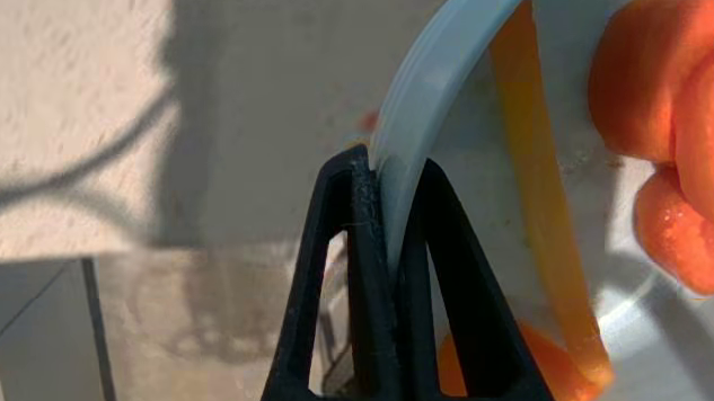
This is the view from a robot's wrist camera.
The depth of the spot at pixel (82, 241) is 337 mm.
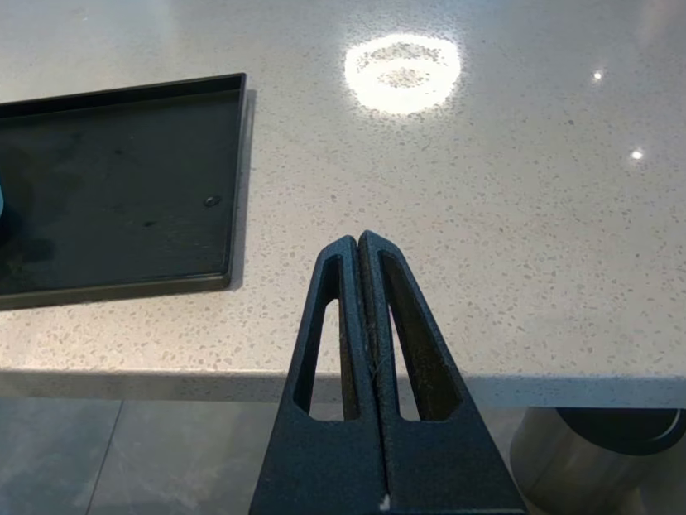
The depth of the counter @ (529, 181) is 387 mm.
